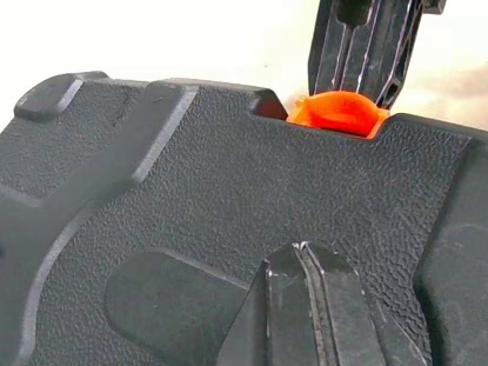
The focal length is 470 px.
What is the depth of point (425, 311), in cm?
11.4
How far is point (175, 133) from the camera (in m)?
0.16
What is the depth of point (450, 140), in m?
0.13
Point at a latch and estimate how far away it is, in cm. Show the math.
Location: (334, 112)
Edge pixels: (295, 102), (386, 120)
Size in pixels = √((386 - 295)² + (120 - 102)²) = 93 px
Physical size ≈ 3.0 cm
Distance from the camera = focal length · physical size / size in pixels = 470 · 3.0 / 93 = 15.2 cm
